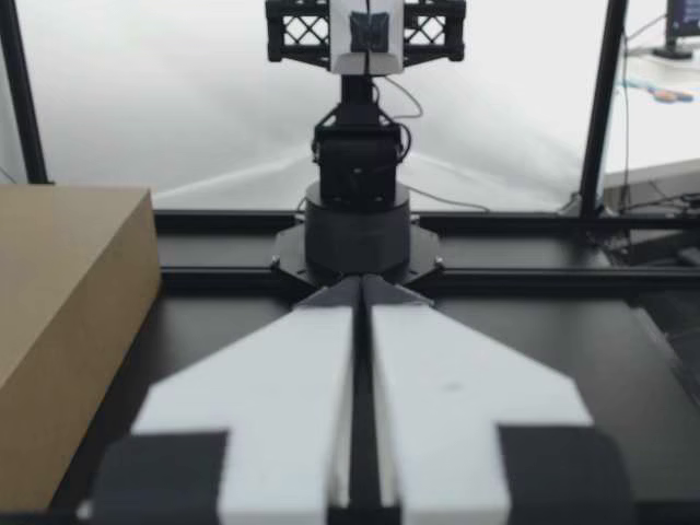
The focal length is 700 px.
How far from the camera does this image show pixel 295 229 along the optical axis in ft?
2.897

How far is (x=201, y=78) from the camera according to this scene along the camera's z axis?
94.4 centimetres

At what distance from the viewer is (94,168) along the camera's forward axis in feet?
3.128

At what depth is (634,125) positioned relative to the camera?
130.0cm

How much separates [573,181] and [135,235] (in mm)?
592

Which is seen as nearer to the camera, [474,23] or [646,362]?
[646,362]

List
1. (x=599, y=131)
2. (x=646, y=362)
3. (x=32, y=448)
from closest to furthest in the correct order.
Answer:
(x=32, y=448)
(x=646, y=362)
(x=599, y=131)

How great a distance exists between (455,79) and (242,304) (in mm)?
441

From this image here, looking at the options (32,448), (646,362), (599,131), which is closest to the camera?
(32,448)

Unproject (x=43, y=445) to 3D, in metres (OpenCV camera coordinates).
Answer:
(-0.236, 0.135, 0.501)

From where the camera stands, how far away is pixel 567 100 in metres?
0.927

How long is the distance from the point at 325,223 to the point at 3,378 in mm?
384

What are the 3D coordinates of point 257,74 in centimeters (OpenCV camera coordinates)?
(-15.8, -25.5, 96.6)

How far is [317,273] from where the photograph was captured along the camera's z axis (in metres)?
0.778

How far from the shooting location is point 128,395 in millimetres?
625

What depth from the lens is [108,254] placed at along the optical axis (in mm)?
627

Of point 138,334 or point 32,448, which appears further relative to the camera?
point 138,334

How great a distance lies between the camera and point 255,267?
81.0cm

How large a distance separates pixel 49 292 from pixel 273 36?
0.290 metres

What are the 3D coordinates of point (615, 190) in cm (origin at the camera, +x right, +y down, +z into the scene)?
(36.2, -10.1, 103.6)

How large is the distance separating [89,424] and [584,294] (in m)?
0.525

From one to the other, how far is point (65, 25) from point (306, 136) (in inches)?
13.67

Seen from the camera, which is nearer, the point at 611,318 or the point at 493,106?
the point at 611,318
